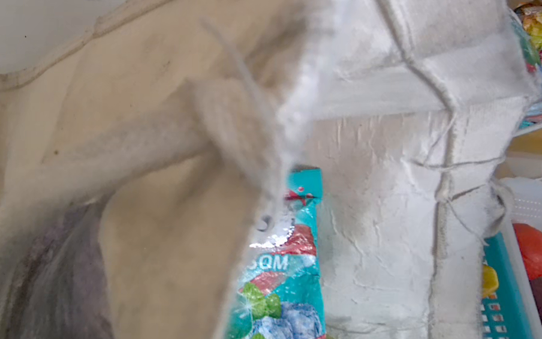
Question: Which is farther away in this picture, the spot at column 376, row 127 or the spot at column 454, row 282?
Answer: the spot at column 454, row 282

Question: Identify whichever of the spot at column 502, row 71 and the spot at column 289, row 213 lies farther from the camera.
Answer: the spot at column 289, row 213

Question: Distance of the light-blue snack packet at column 274, row 323 from the lens (millimeters)?
Answer: roughly 258 millimeters

Question: Of the two, the spot at column 457, row 275 and the spot at column 413, row 10, which one is farther back?
Answer: the spot at column 457, row 275

Question: camera to the spot at column 518, row 230 distance pls
Use millimeters.
Answer: roughly 667 millimeters

Question: Based on this photo, what's the distance between the light-blue snack packet at column 274, row 323 and the spot at column 457, row 275 (millimeters)?
Answer: roughly 117 millimeters

